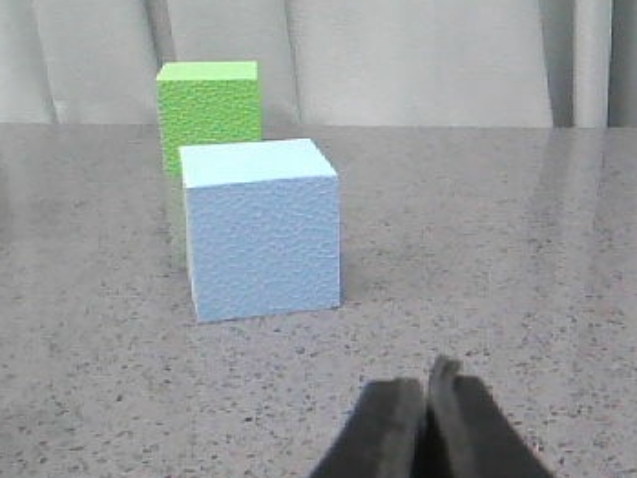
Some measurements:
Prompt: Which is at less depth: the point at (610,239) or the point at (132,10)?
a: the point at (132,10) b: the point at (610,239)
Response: b

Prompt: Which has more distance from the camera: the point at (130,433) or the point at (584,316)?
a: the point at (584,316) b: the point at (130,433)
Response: a

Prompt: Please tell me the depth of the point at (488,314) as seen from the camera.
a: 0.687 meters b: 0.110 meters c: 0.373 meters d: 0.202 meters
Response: c

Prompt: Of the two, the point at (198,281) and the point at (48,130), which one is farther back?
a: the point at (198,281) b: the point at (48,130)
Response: b

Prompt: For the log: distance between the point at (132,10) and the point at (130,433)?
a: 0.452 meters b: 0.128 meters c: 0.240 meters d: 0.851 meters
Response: a

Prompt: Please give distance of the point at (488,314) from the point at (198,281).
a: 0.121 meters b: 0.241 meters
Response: a

